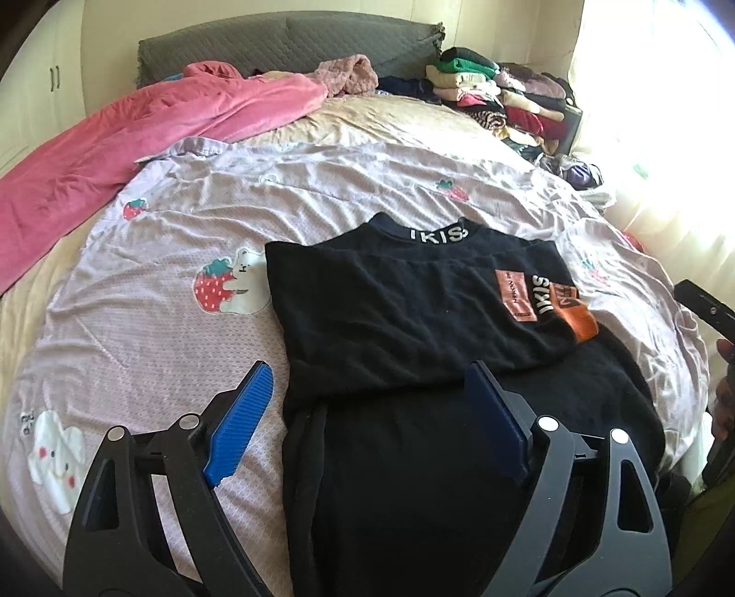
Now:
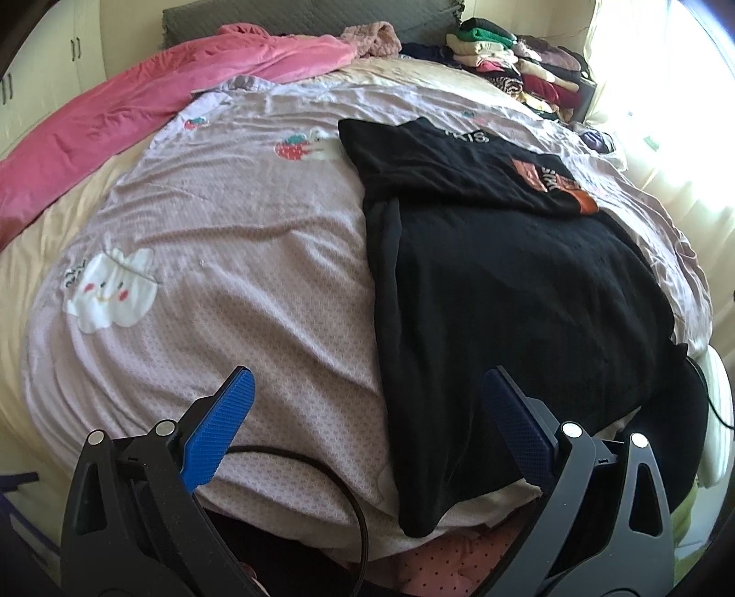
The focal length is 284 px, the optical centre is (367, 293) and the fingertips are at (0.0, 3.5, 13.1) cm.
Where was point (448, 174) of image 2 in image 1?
[400, 349]
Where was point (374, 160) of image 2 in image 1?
[301, 328]
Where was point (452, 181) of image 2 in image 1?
[404, 361]
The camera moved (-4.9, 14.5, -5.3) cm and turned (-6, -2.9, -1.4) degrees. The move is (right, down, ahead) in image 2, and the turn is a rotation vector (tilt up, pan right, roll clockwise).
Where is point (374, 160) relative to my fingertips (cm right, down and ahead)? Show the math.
Same point in image 1: (301, 328)
Lens distortion: too large to triangulate
Depth ≈ 28.3 cm
Right of the camera ≈ 0.7 cm
Down from the camera ≈ -14.4 cm
From the fingertips = (right, down, depth) − fingertips = (0.7, -14.4, 28.3) − (0.0, 3.5, 13.1) = (0.7, -17.9, 15.2) cm
Between the fingers? no
